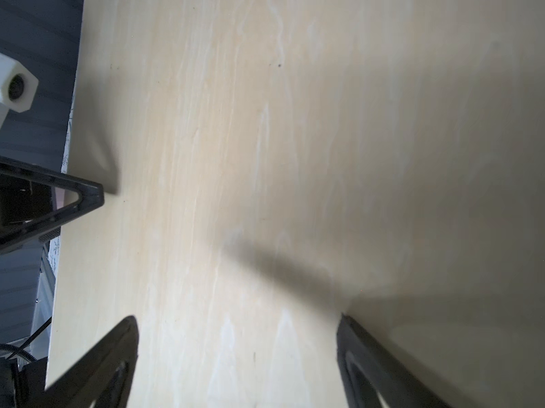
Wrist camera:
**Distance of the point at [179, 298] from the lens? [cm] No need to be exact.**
14

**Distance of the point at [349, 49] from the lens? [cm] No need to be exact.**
10

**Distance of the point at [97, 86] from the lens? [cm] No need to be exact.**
20

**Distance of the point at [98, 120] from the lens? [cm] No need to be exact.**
20

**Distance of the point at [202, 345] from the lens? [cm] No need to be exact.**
13

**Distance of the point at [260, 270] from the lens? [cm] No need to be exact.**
12

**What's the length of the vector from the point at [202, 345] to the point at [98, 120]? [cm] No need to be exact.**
21

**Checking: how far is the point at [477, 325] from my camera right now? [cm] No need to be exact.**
8

